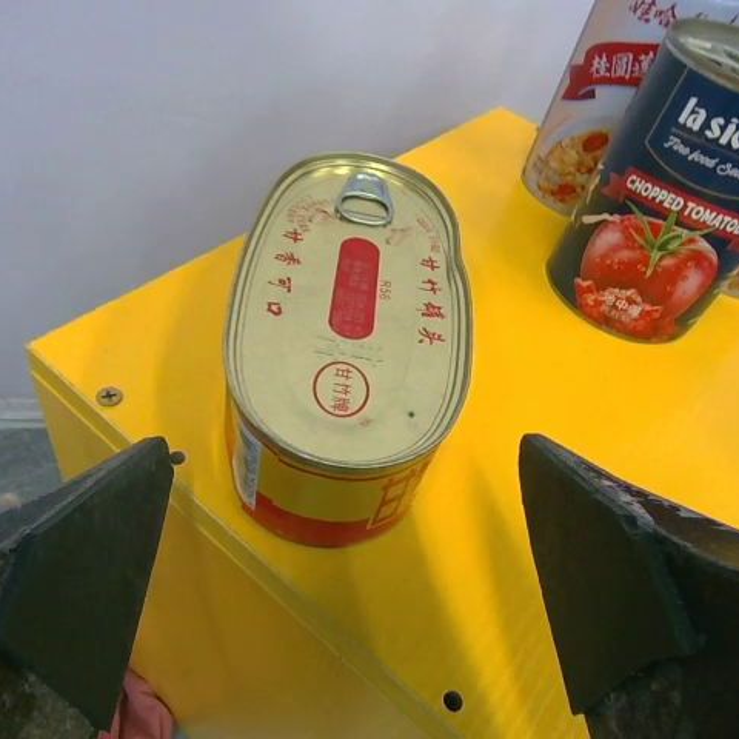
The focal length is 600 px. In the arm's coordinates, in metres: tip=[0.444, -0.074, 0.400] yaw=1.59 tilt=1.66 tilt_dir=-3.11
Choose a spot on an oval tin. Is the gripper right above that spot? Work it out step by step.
Oval tin: pixel (350, 316)
Where the gripper would land: (341, 446)
Error right in the picture ≈ 0.002 m
Error up in the picture ≈ 0.046 m
Picture right, in the arm's axes = (cos(yaw), sin(yaw)) = (cos(1.59), sin(1.59)) = (-0.019, 1.000)
Picture up, in the arm's axes = (-sin(yaw), cos(yaw)) = (-1.000, -0.019)
Move = error right · picture right + error up · picture up = 0.002 · (-0.019, 1.000) + 0.046 · (-1.000, -0.019) = (-0.046, 0.001) m
New position = tip + move = (0.444, -0.074) + (-0.046, 0.001) = (0.398, -0.073) m
Distance to move = √((-0.046)² + 0.001²) = 0.046 m
Lined up (within 0.02 m)? 0.046 ≥ 0.02, so no
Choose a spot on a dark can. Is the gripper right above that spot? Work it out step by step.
Dark can: pixel (722, 142)
Where the gripper would land: (341, 446)
Error right in the picture ≈ 0.122 m
Error up in the picture ≈ 0.103 m
Picture right, in the arm's axes = (cos(yaw), sin(yaw)) = (cos(1.59), sin(1.59)) = (-0.019, 1.000)
Picture up, in the arm's axes = (-sin(yaw), cos(yaw)) = (-1.000, -0.019)
Move = error right · picture right + error up · picture up = 0.122 · (-0.019, 1.000) + 0.103 · (-1.000, -0.019) = (-0.105, 0.120) m
New position = tip + move = (0.444, -0.074) + (-0.105, 0.120) = (0.339, 0.046) m
Distance to move = √((-0.105)² + 0.120²) = 0.159 m
Lined up (within 0.02 m)? 0.159 ≥ 0.02, so no
